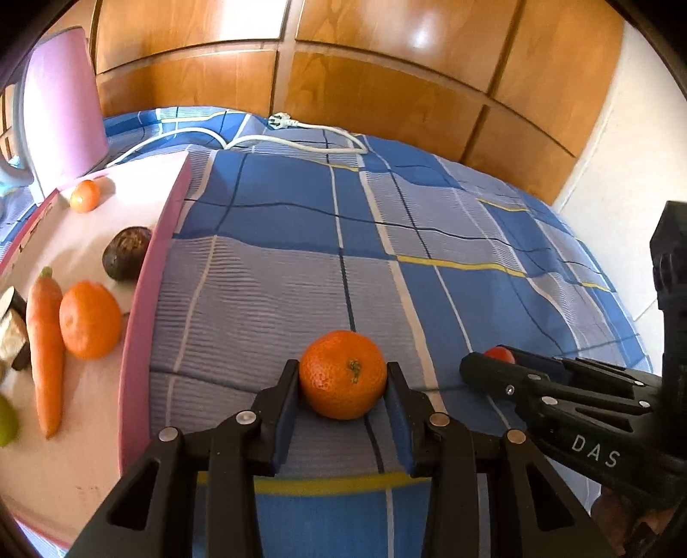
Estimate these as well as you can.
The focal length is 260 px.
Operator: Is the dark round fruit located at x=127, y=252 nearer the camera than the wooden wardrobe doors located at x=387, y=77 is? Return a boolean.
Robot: true
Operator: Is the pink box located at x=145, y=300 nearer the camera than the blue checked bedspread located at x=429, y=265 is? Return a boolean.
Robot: true
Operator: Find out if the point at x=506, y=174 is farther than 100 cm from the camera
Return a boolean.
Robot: false
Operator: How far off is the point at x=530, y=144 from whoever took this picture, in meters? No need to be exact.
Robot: 0.41 m
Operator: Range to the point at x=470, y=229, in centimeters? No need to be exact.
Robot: 26 cm
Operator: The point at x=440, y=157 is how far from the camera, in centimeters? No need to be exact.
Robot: 41 cm
